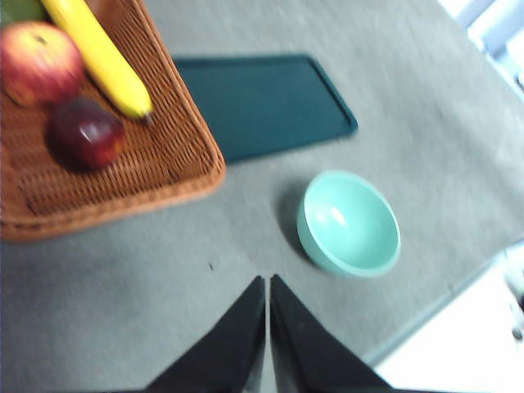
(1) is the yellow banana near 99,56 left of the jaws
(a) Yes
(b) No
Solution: (a) Yes
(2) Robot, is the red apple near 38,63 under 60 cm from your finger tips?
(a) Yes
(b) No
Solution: (a) Yes
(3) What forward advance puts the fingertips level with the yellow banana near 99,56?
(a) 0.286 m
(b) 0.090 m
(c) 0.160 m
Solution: (a) 0.286 m
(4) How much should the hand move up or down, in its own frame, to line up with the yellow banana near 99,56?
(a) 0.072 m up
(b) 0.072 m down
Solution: (a) 0.072 m up
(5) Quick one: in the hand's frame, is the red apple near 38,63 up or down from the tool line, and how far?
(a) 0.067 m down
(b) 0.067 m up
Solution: (b) 0.067 m up
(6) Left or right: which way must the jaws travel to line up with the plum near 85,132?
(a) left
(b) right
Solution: (a) left
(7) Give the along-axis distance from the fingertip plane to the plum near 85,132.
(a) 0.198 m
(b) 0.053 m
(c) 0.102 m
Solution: (a) 0.198 m
